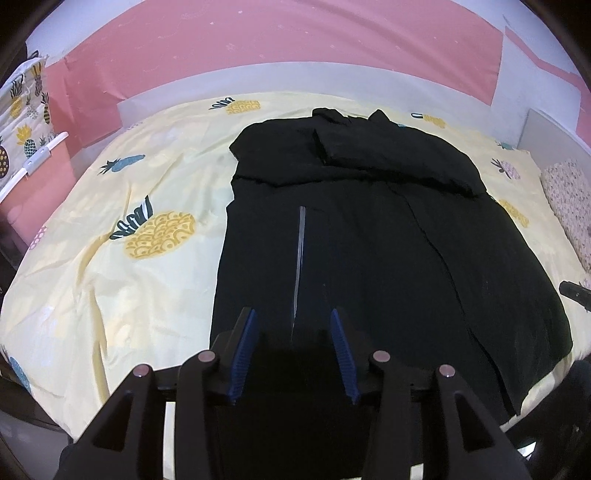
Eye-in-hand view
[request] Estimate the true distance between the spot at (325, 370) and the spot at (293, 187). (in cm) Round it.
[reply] 23 cm
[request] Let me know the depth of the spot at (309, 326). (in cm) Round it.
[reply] 17 cm
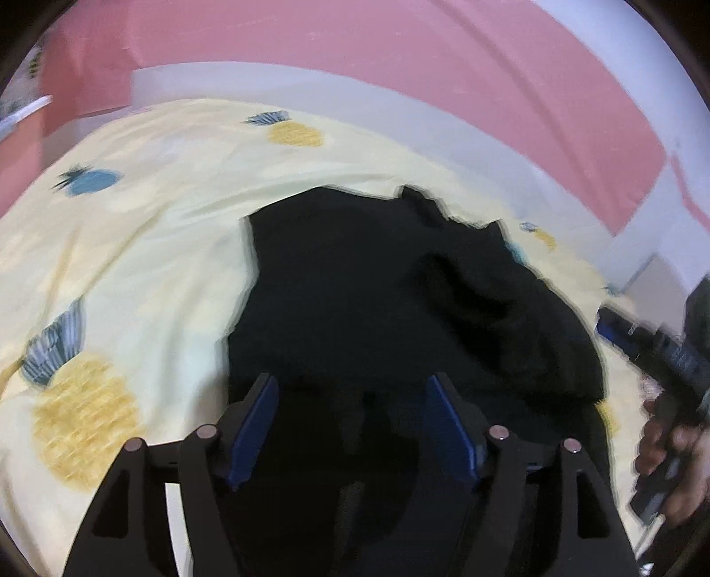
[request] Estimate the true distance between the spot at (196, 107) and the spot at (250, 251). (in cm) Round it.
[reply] 53 cm
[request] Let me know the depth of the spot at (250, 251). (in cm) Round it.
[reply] 27 cm
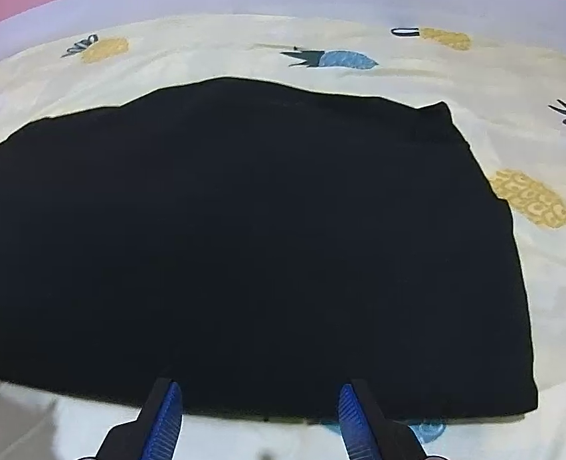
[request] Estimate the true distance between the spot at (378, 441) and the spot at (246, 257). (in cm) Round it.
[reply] 20 cm
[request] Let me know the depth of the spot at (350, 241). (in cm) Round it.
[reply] 27 cm
